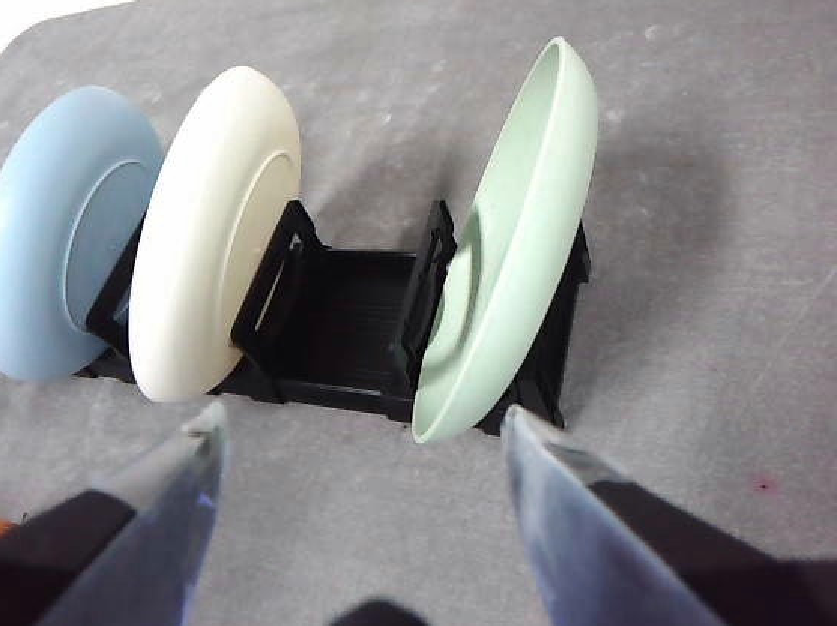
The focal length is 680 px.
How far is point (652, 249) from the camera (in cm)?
40.1
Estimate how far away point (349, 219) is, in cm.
51.2
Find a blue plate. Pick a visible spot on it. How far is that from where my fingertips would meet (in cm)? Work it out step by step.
Where the fingertips would meet: at (367, 427), depth ≈ 13.4 cm
Blue plate: at (66, 201), depth ≈ 39.9 cm
Ahead = object depth - fingertip depth = 39.9 - 13.4 = 26.5 cm
Right of the fingertips ≈ -17.7 cm
Down from the fingertips ≈ -8.2 cm
Distance = √(ahead² + right² + down²) = √(26.5² + (-17.7)² + (-8.2)²) = 32.9 cm
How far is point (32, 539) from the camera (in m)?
0.081
